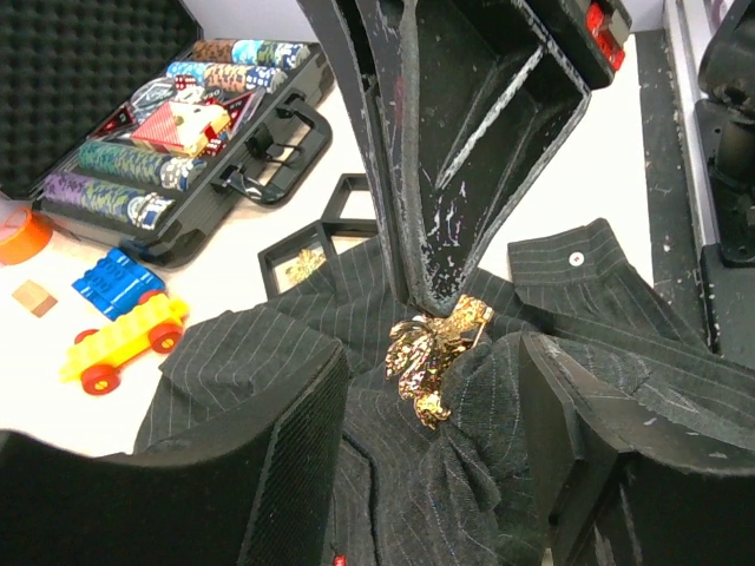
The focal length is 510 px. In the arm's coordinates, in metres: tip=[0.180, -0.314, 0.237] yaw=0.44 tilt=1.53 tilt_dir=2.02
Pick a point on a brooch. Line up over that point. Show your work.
Brooch: at (432, 342)
Going straight down, the gripper lands at: (439, 349)
Gap right in the image ≈ -0.001 m
Gap up in the image ≈ 0.000 m
Image right, in the arm's axes = (cos(yaw), sin(yaw)) = (cos(0.44), sin(0.44)) = (0.905, 0.426)
Image up, in the arm's axes = (-sin(yaw), cos(yaw)) = (-0.426, 0.905)
Move = gap right * image right + gap up * image up = -0.001 * (0.905, 0.426) + 0.000 * (-0.426, 0.905) = (-0.001, 0.000) m
New position = tip + move = (0.180, -0.314) + (-0.001, 0.000) = (0.179, -0.314) m
Length of the move = sqrt((-0.001)^2 + 0.000^2) = 0.001 m
Already lined up (within 0.02 m)? 0.001 < 0.02, so yes
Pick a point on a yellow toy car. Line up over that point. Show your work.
Yellow toy car: at (148, 329)
Going straight down, the gripper lands at: (439, 349)
Gap right in the image ≈ -0.310 m
Gap up in the image ≈ 0.165 m
Image right, in the arm's axes = (cos(yaw), sin(yaw)) = (cos(0.44), sin(0.44)) = (0.905, 0.426)
Image up, in the arm's axes = (-sin(yaw), cos(yaw)) = (-0.426, 0.905)
Move = gap right * image right + gap up * image up = -0.310 * (0.905, 0.426) + 0.165 * (-0.426, 0.905) = (-0.351, 0.017) m
New position = tip + move = (0.180, -0.314) + (-0.351, 0.017) = (-0.171, -0.297) m
Length of the move = sqrt((-0.351)^2 + 0.017^2) = 0.351 m
Already lined up (within 0.02 m)? 0.351 >= 0.02, so no
